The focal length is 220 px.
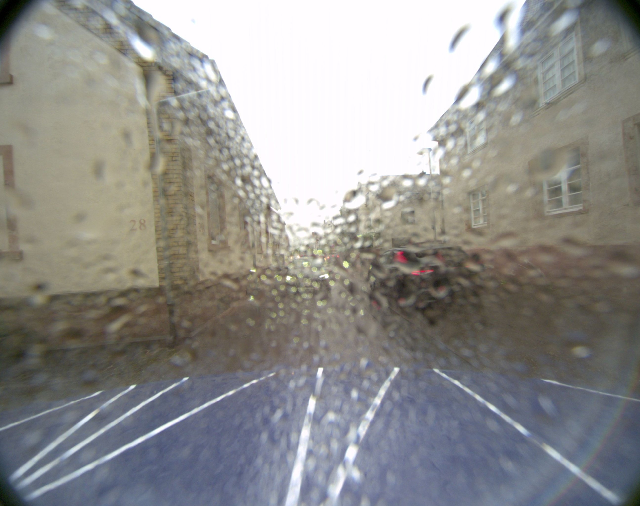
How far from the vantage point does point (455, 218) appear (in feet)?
32.6

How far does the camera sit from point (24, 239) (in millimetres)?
3981

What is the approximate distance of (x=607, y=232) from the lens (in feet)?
15.8

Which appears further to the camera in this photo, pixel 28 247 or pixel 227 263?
pixel 227 263

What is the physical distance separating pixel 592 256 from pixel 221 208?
9198mm

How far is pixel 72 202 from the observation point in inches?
159

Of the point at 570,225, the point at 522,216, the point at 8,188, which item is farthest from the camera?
the point at 522,216

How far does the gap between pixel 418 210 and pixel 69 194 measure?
22.7 meters

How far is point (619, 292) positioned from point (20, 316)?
454 inches

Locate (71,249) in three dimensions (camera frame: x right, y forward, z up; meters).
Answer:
(-4.49, 4.04, 0.11)

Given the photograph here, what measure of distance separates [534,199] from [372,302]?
215 inches

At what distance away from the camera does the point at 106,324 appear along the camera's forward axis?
4.03 meters

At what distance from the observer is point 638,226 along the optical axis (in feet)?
14.3

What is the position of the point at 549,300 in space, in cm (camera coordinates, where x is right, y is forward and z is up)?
(586, 576, -116)

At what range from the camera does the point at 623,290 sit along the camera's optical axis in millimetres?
4636

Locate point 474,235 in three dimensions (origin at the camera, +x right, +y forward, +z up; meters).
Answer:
(6.01, 8.84, 0.79)

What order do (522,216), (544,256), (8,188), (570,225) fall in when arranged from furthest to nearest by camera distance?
(522,216), (544,256), (570,225), (8,188)

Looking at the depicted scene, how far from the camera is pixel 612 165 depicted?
4.67 meters

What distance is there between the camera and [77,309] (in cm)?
395

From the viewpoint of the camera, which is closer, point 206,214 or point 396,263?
point 206,214

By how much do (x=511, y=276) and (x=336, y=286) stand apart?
263 inches

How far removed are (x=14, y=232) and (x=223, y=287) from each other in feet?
12.2

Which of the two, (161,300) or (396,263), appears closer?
(161,300)
